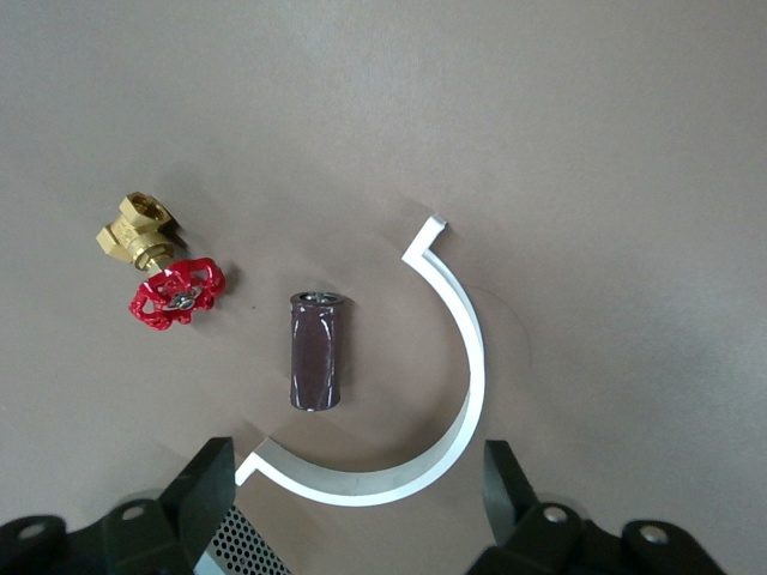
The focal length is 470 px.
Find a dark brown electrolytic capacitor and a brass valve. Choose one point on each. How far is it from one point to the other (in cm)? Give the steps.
Dark brown electrolytic capacitor: pixel (318, 310), depth ≈ 24.6 cm
Brass valve: pixel (134, 240), depth ≈ 25.6 cm
Gap across the image ≈ 11.1 cm
Depth gap = 25.6 - 24.6 = 1.0 cm
Distance = √(gap across the image² + depth gap²) = √(11.1² + 1.0²) = 11.1 cm
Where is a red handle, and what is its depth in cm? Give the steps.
Position in the image: (189, 284)
Edge pixels: (140, 319), (217, 268)
Size in pixels = √((217 - 140)² + (319 - 268)²) = 92 px
Actual size ≈ 4.7 cm
Depth = focal length · actual size / size in pixels = 470 · 4.7 / 92 = 24.0 cm
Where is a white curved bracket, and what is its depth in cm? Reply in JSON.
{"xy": [313, 482], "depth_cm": 27.6}
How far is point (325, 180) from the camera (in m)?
0.25
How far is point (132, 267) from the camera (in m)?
0.29
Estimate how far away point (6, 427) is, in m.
0.33
